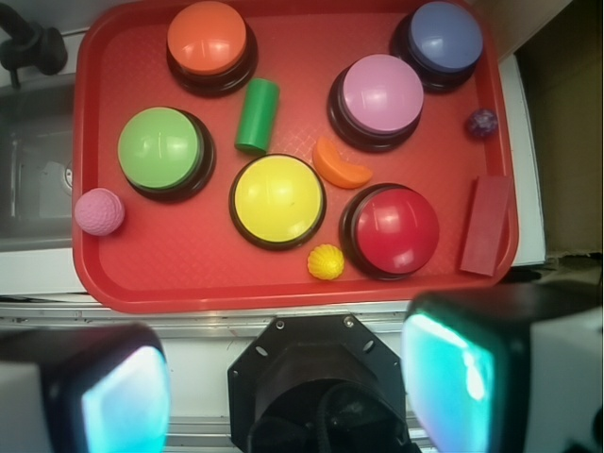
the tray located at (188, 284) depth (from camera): 28.4 centimetres
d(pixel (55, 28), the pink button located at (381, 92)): 32.8 centimetres
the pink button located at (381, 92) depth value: 25.8 centimetres
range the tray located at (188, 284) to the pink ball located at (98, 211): 9.9 centimetres
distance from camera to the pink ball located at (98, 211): 25.9 centimetres
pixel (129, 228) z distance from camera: 28.6 centimetres
